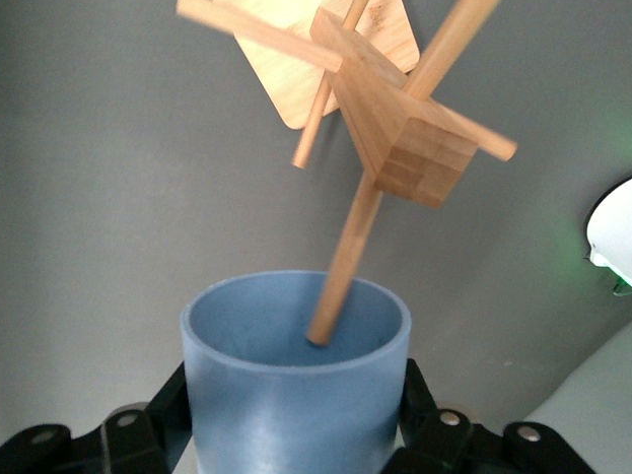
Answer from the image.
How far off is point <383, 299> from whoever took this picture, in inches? ~5.9 in
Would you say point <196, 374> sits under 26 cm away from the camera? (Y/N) Y
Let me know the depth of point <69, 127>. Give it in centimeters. ~43.1 cm
